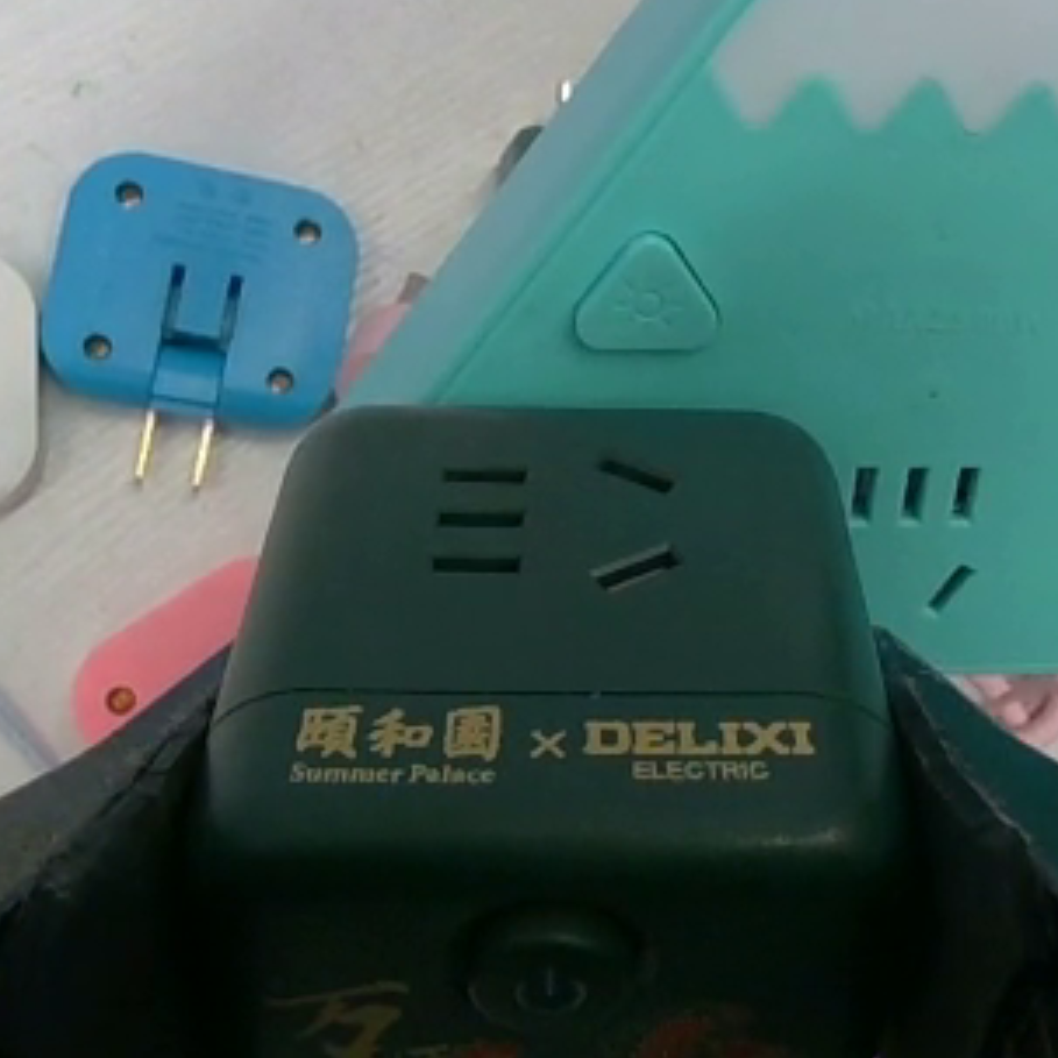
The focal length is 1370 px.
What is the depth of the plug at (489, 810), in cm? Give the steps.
Actual size ≈ 5.1 cm
Endpoints: (204, 810), (899, 810)
Size in pixels = 899 - 204 = 695 px
Depth = focal length · actual size / size in pixels = 1370 · 5.1 / 695 = 10.1 cm
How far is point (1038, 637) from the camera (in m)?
0.171
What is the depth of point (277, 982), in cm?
9.9
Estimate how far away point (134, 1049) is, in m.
0.090
